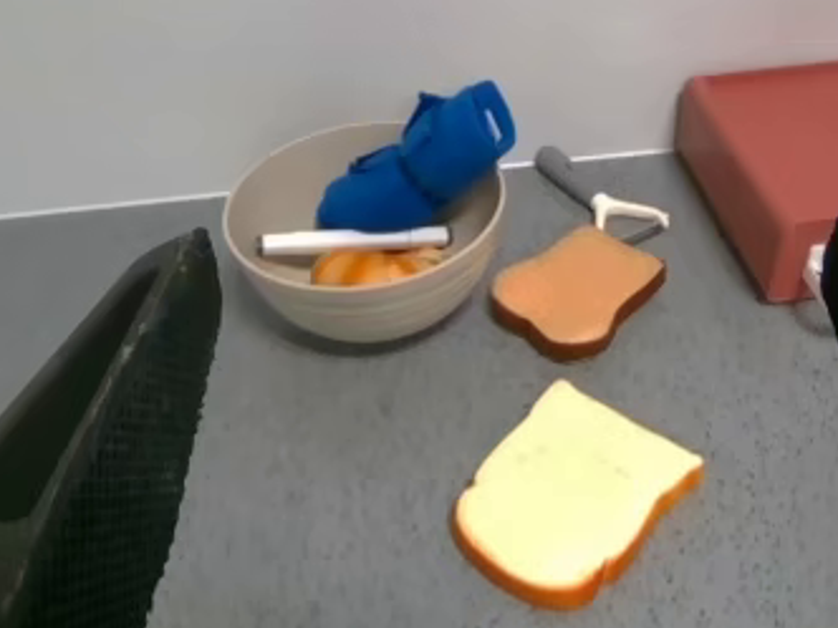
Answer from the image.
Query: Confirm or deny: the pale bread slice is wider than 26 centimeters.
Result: No.
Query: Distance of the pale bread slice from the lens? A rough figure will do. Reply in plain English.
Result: Estimated at 39 centimeters.
